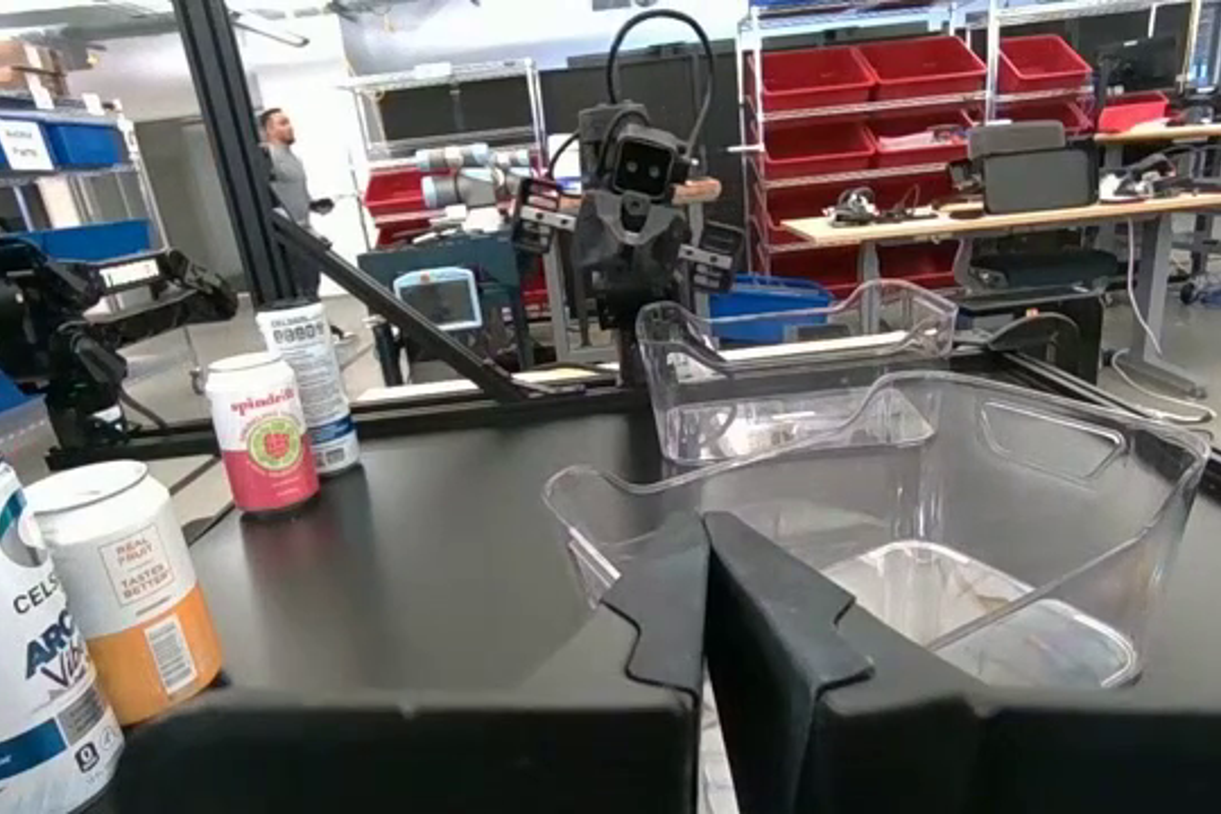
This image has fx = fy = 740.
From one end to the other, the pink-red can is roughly 13 cm.
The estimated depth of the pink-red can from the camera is 58 cm.
